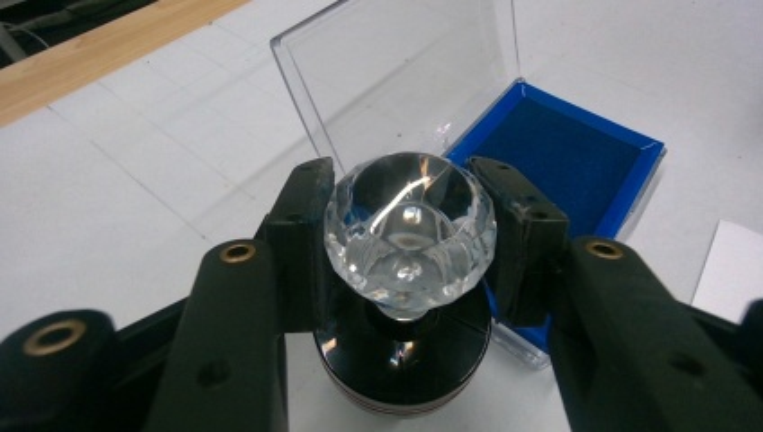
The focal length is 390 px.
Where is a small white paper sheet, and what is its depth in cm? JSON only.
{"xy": [729, 288], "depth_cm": 16.9}
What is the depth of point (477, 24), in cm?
23.5
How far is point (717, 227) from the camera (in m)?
0.187
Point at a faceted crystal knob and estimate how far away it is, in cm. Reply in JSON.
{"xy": [432, 263], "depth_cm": 8.6}
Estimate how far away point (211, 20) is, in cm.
29.2
